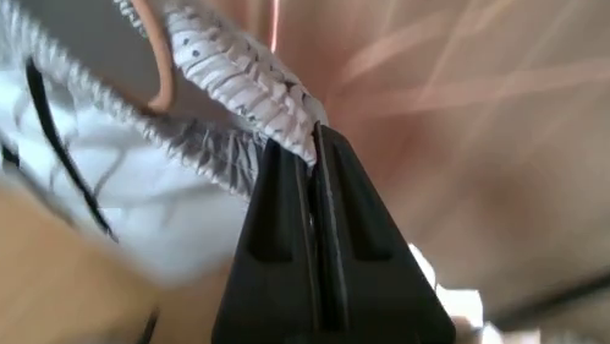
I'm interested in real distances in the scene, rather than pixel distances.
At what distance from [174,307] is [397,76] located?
0.788 m

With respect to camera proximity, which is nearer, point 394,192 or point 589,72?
point 589,72

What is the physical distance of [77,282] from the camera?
1.017 meters

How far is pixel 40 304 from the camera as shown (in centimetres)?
98.5

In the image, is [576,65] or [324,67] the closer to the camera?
[576,65]

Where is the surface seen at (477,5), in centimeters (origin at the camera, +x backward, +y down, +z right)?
(-53.8, -22.3, 22.9)

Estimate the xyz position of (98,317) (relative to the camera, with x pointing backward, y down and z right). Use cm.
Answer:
(-98.9, 37.0, -52.7)

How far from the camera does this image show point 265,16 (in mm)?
719

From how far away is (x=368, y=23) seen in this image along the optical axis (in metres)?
0.644

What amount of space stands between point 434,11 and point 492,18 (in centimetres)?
7.6

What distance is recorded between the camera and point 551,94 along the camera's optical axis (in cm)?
60.0

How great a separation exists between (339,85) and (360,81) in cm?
5.0

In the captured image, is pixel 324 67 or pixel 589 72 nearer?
pixel 589 72

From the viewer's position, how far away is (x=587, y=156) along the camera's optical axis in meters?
0.661

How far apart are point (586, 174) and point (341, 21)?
479mm

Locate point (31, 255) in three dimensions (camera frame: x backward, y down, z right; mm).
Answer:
(-1030, 226, -741)

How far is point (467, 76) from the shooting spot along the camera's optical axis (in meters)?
0.636

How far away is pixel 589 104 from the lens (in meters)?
0.588

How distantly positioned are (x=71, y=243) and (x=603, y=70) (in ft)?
3.950

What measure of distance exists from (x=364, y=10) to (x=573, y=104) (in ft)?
1.099

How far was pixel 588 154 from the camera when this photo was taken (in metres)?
0.661
